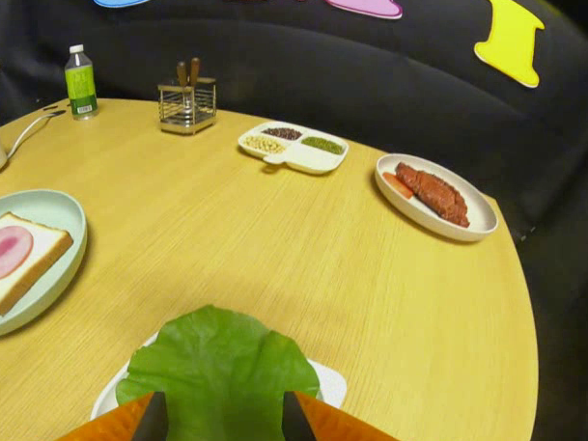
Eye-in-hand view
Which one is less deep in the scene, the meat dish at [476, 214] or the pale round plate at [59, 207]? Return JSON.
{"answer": "pale round plate"}

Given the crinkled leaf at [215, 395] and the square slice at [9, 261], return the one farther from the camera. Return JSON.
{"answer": "square slice"}

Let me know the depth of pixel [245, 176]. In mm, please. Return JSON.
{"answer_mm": 411}

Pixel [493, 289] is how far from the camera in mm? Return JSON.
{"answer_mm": 307}

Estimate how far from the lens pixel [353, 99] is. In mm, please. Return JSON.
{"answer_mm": 599}

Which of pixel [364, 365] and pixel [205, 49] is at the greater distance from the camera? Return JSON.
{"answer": "pixel [205, 49]"}

